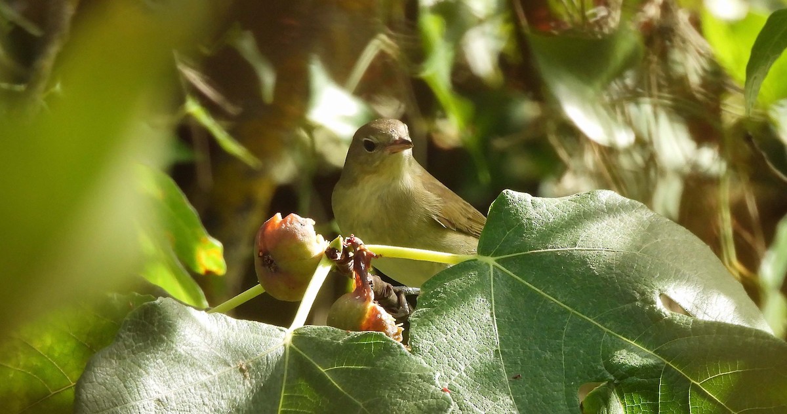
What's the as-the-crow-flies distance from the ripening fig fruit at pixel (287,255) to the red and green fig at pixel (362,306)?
roughly 0.039 metres
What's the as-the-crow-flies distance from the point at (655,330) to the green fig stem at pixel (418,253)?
roughly 0.104 metres
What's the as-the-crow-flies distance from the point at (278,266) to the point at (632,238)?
roughly 0.156 metres
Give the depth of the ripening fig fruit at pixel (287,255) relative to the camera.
roughly 0.454 metres
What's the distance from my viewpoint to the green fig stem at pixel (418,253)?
roughly 0.460 metres
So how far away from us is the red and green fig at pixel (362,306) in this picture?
roughly 0.446 metres
